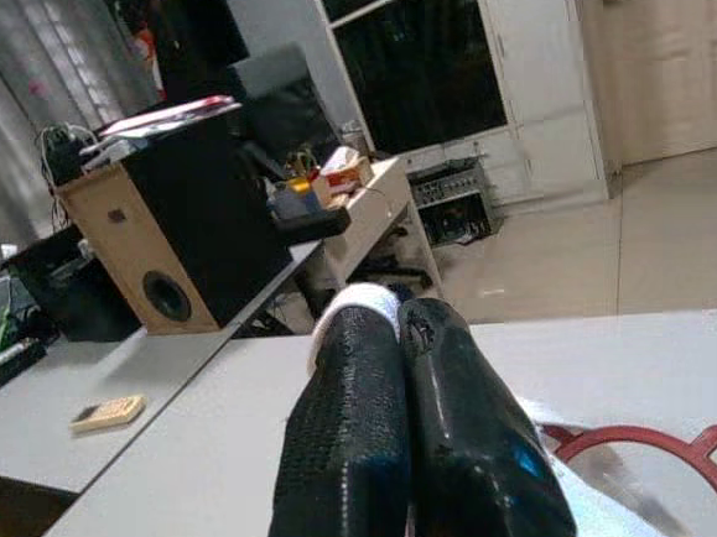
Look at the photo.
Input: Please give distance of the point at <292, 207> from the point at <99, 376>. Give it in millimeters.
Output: 529 millimeters
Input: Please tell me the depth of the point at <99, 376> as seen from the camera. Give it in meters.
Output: It's 0.992 meters away.
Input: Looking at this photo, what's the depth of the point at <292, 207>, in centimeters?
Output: Its depth is about 112.9 centimeters.
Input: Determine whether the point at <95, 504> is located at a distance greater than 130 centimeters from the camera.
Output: Nope
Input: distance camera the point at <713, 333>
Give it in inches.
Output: It's 19.5 inches away.
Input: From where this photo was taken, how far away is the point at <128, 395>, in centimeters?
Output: Approximately 87.7 centimeters.
